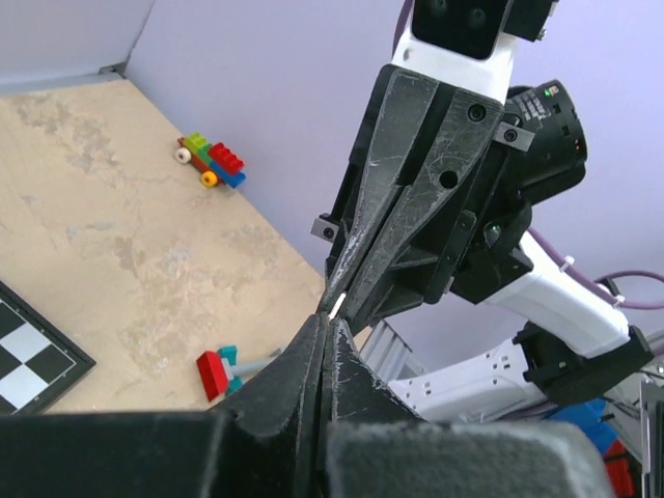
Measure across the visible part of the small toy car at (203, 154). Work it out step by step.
Physical size ≈ 12.9 cm
Edge pixels: (184, 137), (236, 185)
Size in pixels = sqrt((236 - 184)^2 + (185 - 137)^2) = 71 px
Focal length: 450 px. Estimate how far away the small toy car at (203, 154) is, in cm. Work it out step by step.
Distance from the camera = focal length * physical size / size in pixels = 450 * 12.9 / 71 = 81.8 cm
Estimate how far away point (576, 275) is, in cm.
40.4
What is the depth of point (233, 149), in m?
0.894
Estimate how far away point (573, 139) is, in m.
0.265
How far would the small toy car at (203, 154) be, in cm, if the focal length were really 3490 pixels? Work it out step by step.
Distance from the camera = focal length * physical size / size in pixels = 3490 * 12.9 / 71 = 634.1 cm
